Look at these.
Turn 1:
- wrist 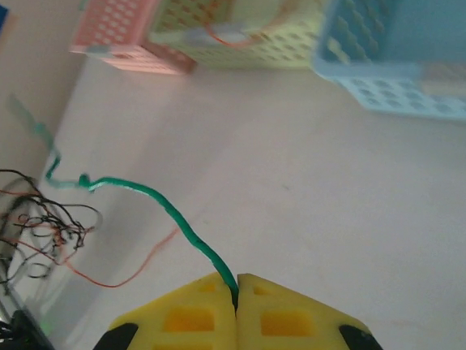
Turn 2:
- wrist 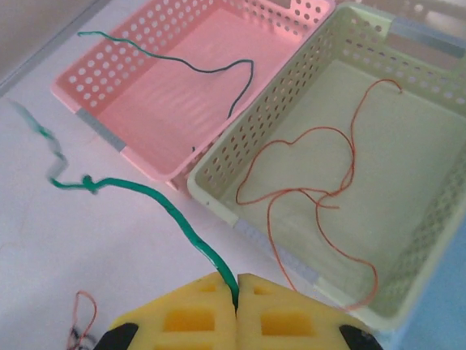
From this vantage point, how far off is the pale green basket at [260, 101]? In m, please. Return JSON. {"answer_m": 0.330}
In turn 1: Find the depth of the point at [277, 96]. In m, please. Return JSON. {"answer_m": 0.311}
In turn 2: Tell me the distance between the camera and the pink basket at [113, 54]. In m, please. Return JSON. {"answer_m": 0.411}
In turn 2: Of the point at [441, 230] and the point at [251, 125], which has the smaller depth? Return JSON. {"answer": "point at [441, 230]"}
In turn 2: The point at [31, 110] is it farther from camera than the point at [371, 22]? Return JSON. {"answer": true}
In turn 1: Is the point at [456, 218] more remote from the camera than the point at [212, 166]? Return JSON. {"answer": false}
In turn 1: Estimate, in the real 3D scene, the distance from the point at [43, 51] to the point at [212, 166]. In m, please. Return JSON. {"answer_m": 0.568}
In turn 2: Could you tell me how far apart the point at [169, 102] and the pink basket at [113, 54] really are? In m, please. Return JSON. {"answer_m": 0.091}
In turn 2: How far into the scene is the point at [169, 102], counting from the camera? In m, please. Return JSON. {"answer_m": 0.436}
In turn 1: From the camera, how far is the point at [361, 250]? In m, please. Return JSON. {"answer_m": 0.226}
